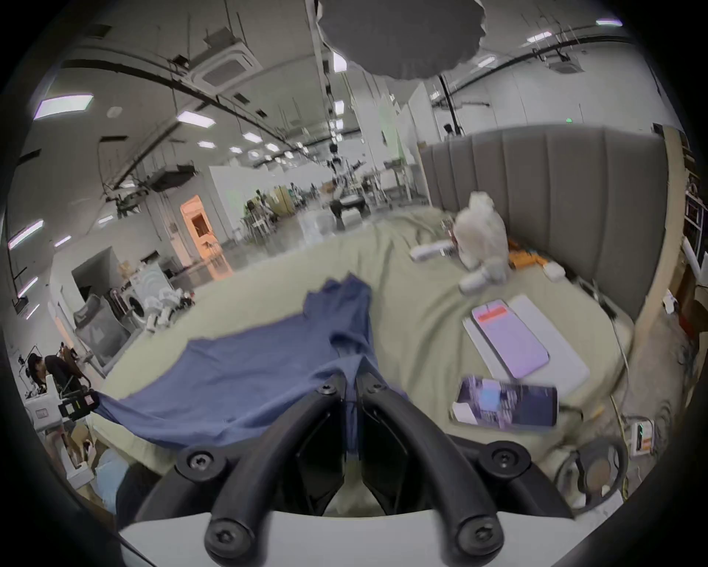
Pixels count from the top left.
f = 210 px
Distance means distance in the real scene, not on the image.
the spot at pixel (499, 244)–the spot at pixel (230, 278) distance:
125.3 centimetres
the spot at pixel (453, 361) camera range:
28.9 centimetres
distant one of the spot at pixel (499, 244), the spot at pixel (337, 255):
The spot at pixel (337, 255)
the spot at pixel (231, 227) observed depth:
625.2 centimetres
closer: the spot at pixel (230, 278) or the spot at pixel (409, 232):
The spot at pixel (409, 232)
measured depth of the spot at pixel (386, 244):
77.8 centimetres
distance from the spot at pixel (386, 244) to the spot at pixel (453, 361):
55.9 centimetres
